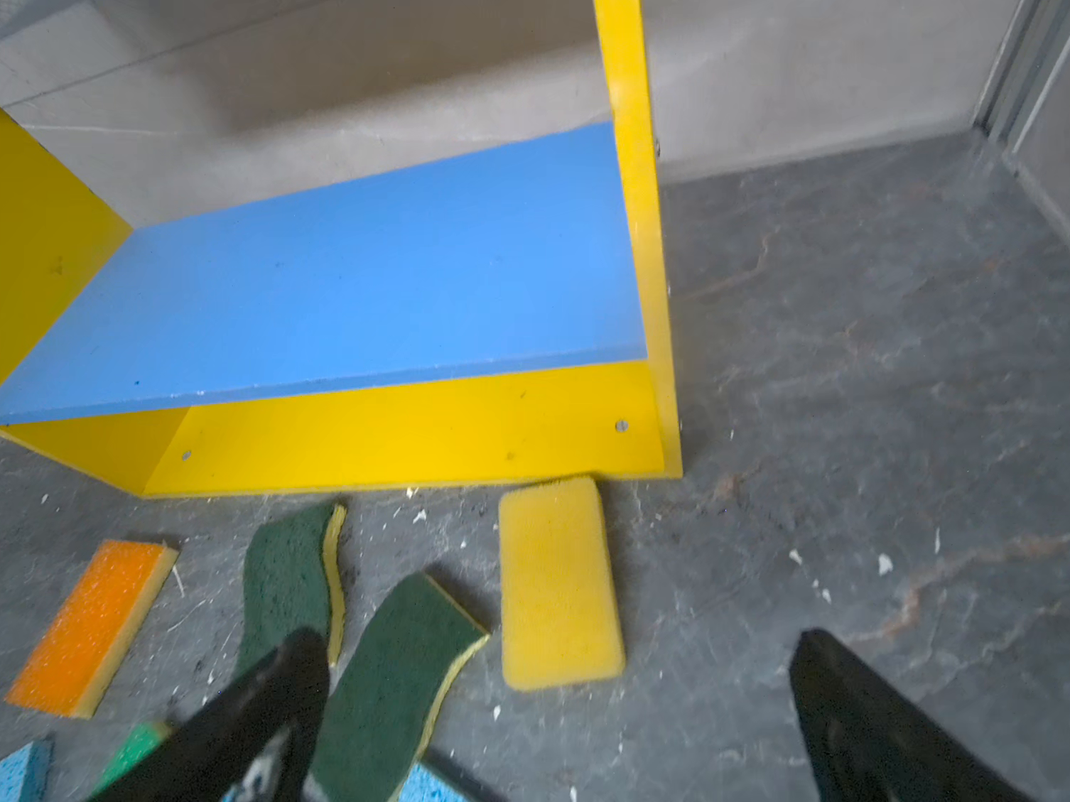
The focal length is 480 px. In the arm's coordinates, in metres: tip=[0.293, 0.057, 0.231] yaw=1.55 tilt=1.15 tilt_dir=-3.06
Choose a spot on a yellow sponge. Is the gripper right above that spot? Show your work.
Yellow sponge: pixel (560, 622)
Where the gripper would land: (661, 736)
Gap right in the picture ≈ -0.051 m
Gap up in the picture ≈ 0.051 m
Picture right, in the arm's axes = (cos(yaw), sin(yaw)) = (cos(1.55), sin(1.55)) = (0.021, 1.000)
Picture up, in the arm's axes = (-sin(yaw), cos(yaw)) = (-1.000, 0.021)
Move = gap right × picture right + gap up × picture up = -0.051 × (0.021, 1.000) + 0.051 × (-1.000, 0.021) = (-0.052, -0.050) m
Target = tip + move = (0.293, 0.057) + (-0.052, -0.050) = (0.241, 0.007) m
Distance to move = √((-0.052)² + (-0.050)²) = 0.072 m
Lined up (within 0.02 m)? 0.072 ≥ 0.02, so no
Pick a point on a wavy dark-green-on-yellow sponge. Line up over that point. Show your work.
Wavy dark-green-on-yellow sponge: pixel (290, 575)
Where the gripper would land: (661, 736)
Gap right in the picture ≈ -0.256 m
Gap up in the picture ≈ 0.091 m
Picture right, in the arm's axes = (cos(yaw), sin(yaw)) = (cos(1.55), sin(1.55)) = (0.021, 1.000)
Picture up, in the arm's axes = (-sin(yaw), cos(yaw)) = (-1.000, 0.021)
Move = gap right × picture right + gap up × picture up = -0.256 × (0.021, 1.000) + 0.091 × (-1.000, 0.021) = (-0.096, -0.254) m
Target = tip + move = (0.293, 0.057) + (-0.096, -0.254) = (0.197, -0.197) m
Distance to move = √((-0.096)² + (-0.254)²) = 0.272 m
Lined up before moving (within 0.02 m)? 0.272 ≥ 0.02, so no
